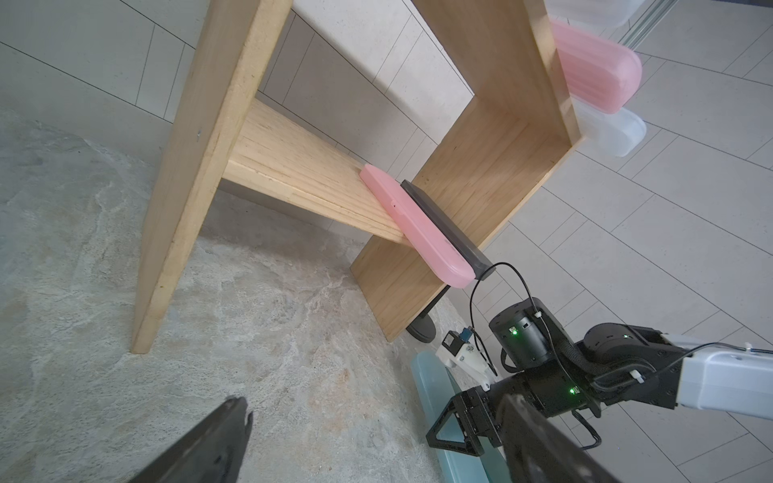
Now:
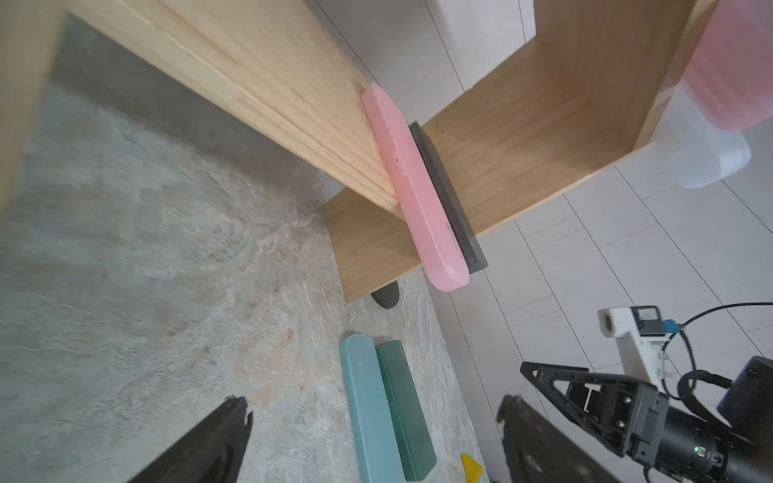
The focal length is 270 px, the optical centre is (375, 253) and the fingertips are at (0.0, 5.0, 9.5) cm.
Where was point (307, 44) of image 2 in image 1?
[318, 155]
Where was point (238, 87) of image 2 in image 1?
[293, 187]
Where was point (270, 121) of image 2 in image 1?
[311, 200]
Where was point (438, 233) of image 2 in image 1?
[439, 246]
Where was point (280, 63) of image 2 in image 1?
[307, 170]
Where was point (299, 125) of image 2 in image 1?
[327, 198]
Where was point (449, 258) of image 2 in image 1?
[452, 261]
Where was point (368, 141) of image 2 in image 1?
[371, 200]
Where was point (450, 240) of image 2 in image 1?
[451, 250]
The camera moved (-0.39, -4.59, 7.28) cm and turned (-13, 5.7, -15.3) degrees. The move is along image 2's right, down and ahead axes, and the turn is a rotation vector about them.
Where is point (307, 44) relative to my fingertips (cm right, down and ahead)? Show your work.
Match in image 1: (318, 155)
Lens distortion: small, but non-square pixels can throw off triangulation
Depth ≈ 22.5 cm
Right of the camera ≈ -5.7 cm
Down from the camera ≈ -16.3 cm
From the fingertips = (right, down, depth) − fingertips = (-5.7, -16.3, 22.5) − (0.0, 5.0, 9.5) = (-5.7, -21.3, 13.0) cm
Between the fingers? no
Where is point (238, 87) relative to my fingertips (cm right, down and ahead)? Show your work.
Match in image 1: (293, 187)
Lens distortion: small
Corrected for the turn = (293, 187) rotated by (13, -5.7, 15.3) degrees = (285, 87)
Parallax in x = 285 − 238 = 47 px
Pixels from centre = 285 − 375 = -90 px
Depth = (focal length × move right − pixels from centre × move ahead) / parallax = (270 × (-0.39) − (-90) × 7.28) / 47 = (-105.3 − (-655.2)) / 47 = 549.9 / 47 = 11.7 cm
Right of the camera ≈ -5.9 cm
Down from the camera ≈ -6.8 cm
From the fingertips = (right, down, depth) − fingertips = (-5.9, -6.8, 11.7) − (0.0, 5.0, 9.5) = (-5.9, -11.8, 2.2) cm
Between the fingers? no
